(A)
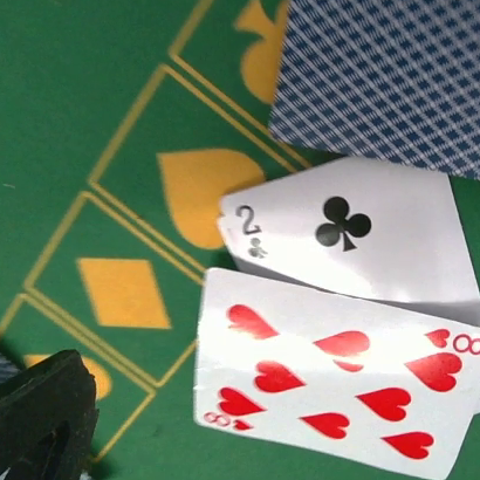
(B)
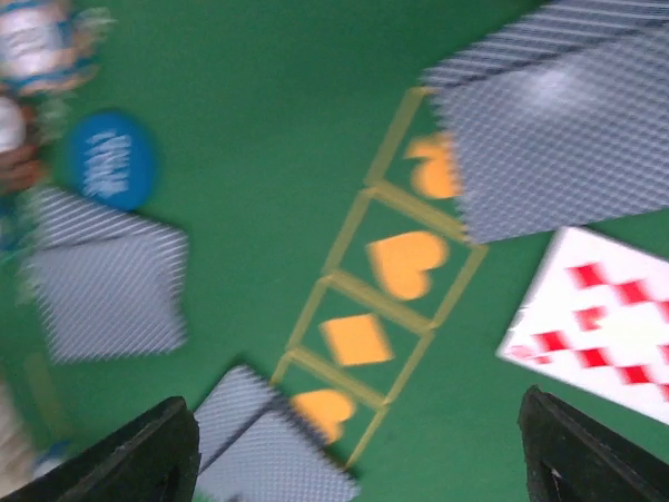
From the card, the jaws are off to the left as seen in the photo.
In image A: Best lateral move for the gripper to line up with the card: right.
